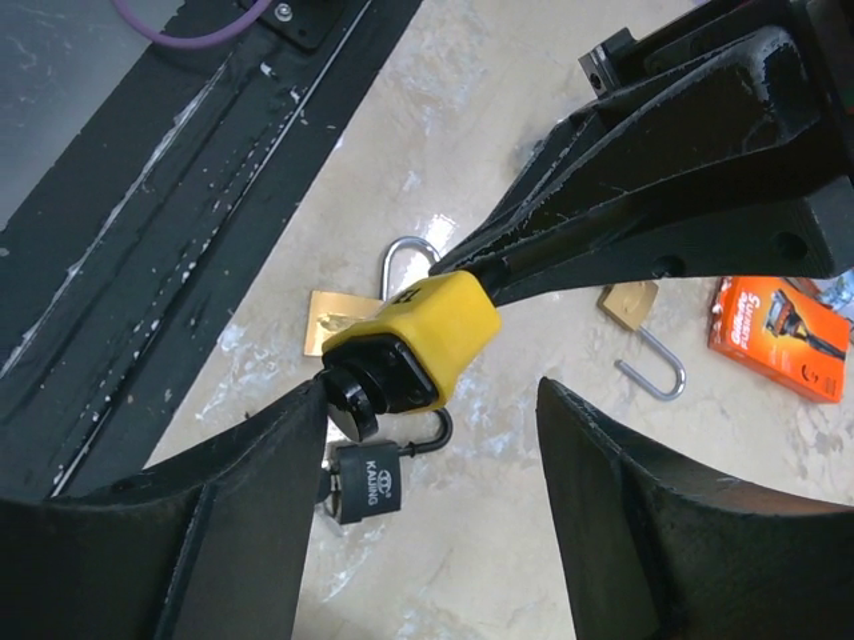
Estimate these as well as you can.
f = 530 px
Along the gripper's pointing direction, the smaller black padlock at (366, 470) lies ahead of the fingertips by 3.2 in.
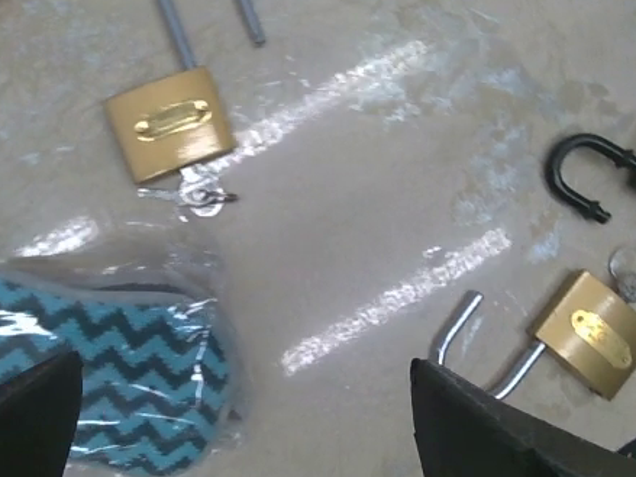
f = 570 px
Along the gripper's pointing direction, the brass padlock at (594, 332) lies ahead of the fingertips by 4.4 in.
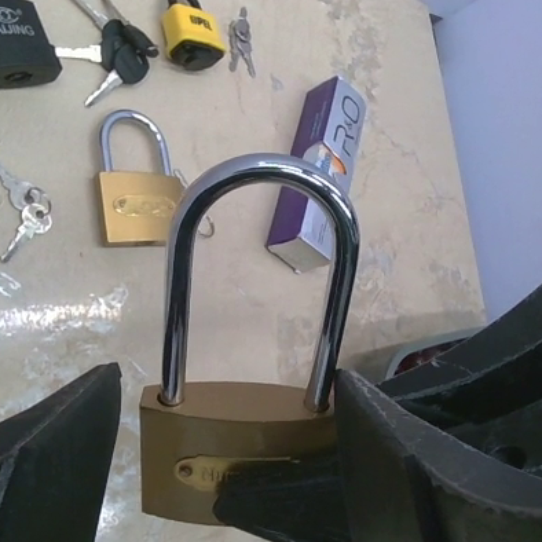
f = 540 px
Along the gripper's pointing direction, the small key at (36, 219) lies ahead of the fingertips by 7.3 in.
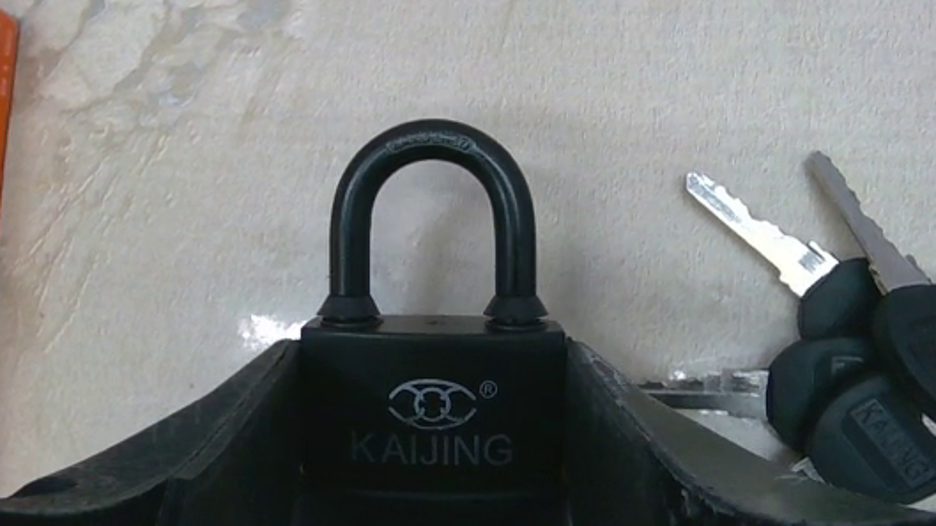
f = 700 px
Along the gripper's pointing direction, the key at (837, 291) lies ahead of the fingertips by 0.3 in.
